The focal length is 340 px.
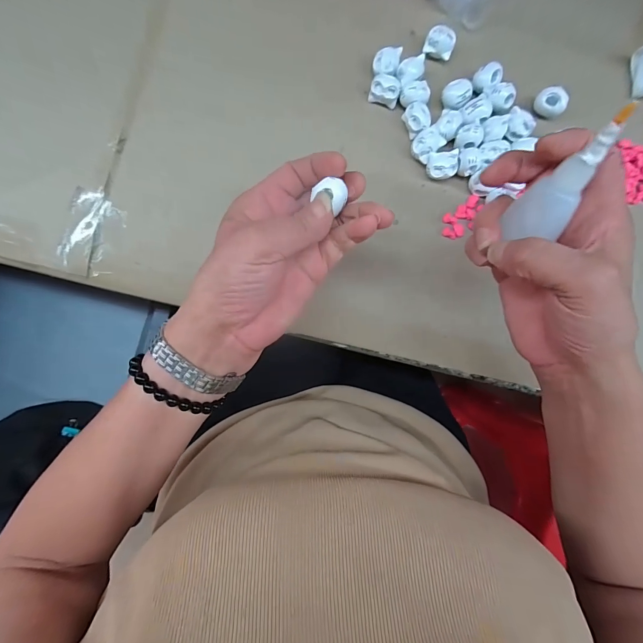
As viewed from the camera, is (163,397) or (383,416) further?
(383,416)

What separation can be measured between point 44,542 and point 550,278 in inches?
13.53

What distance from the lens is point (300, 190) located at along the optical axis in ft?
0.733

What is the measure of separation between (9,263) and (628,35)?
61.3cm

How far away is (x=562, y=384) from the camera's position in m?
0.215

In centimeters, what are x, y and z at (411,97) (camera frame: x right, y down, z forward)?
(7.8, -19.4, 29.4)

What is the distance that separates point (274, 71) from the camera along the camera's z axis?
319 millimetres

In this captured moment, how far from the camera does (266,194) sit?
0.209 metres

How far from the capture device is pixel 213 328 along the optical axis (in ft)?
0.664

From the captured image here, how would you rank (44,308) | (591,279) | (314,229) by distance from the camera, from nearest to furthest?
(591,279)
(314,229)
(44,308)

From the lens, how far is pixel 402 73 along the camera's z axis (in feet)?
0.975

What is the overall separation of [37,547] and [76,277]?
207 millimetres

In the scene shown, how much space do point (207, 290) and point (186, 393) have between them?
74 millimetres

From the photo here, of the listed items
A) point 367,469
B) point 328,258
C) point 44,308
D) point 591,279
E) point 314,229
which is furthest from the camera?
point 44,308

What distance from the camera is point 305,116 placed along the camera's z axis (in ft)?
1.035

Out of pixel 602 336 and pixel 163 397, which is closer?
pixel 602 336

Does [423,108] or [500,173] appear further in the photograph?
[423,108]

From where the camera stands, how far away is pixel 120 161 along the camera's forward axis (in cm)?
30.0

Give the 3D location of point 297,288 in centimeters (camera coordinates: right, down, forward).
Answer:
(-1.6, -2.1, 22.3)

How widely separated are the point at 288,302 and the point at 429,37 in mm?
278

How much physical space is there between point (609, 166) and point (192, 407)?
28.3 centimetres

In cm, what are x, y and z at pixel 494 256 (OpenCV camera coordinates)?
(10.1, -3.8, 19.9)

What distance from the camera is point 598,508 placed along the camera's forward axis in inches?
9.64
